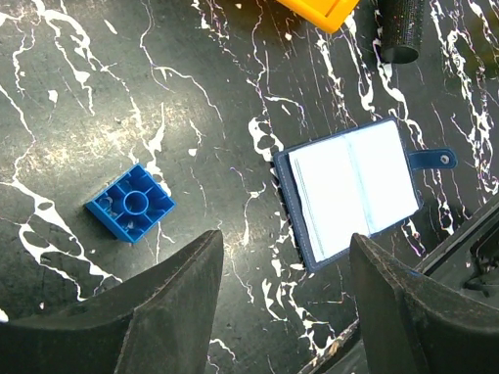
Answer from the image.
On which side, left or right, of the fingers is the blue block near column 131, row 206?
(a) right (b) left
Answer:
b
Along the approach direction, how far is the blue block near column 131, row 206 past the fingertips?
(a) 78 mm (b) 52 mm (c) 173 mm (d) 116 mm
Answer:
b
